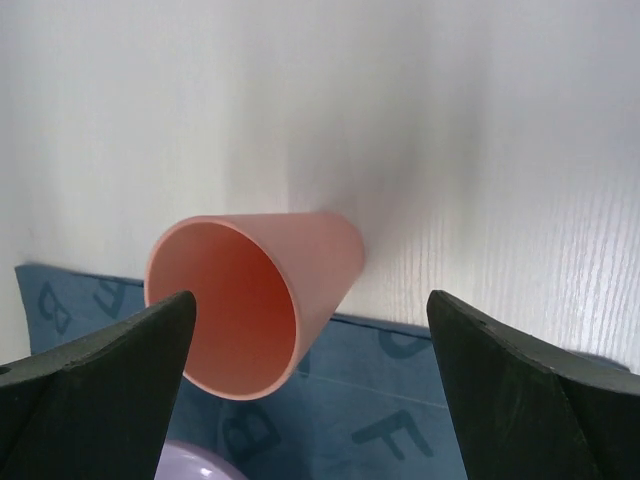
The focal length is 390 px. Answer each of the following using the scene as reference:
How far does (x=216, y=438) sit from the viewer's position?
36.9 centimetres

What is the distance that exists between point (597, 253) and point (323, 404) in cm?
21.8

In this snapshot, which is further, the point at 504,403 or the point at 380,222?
the point at 380,222

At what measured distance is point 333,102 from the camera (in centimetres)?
26.6

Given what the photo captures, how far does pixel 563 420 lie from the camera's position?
6.9 cm

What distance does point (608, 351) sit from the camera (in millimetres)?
226

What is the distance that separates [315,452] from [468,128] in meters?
0.275

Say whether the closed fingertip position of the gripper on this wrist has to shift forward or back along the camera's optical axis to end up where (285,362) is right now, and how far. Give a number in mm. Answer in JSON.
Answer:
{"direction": "forward", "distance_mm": 39}

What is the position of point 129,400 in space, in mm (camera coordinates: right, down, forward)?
(-48, 39, 97)

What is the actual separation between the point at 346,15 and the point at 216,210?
0.173 metres

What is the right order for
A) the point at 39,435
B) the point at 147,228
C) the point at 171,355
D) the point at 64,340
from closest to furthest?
the point at 39,435 < the point at 171,355 < the point at 147,228 < the point at 64,340

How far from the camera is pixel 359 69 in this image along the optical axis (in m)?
0.254

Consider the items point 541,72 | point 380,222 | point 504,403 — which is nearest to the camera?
point 504,403

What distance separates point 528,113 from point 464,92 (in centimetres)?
3.8

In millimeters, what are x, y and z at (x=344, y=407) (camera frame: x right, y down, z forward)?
(19, 128, 304)

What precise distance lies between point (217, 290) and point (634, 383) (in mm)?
189

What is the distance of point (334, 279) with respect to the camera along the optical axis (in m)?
0.206

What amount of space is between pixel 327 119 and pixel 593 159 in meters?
0.161

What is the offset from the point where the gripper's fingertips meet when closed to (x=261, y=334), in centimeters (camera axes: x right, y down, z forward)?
(-3.0, 3.2, 7.6)

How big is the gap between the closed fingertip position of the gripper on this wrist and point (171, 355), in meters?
0.052

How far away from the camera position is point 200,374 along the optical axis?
19.3cm

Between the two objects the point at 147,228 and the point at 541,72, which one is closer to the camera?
the point at 541,72

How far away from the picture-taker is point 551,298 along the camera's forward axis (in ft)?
0.765

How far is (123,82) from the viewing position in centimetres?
33.8

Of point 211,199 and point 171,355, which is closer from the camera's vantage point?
point 171,355

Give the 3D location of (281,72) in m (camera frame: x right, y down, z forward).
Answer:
(-0.027, -0.121, 0.277)

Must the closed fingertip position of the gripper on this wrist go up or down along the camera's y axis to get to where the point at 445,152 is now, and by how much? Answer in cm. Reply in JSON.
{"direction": "up", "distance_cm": 7.7}
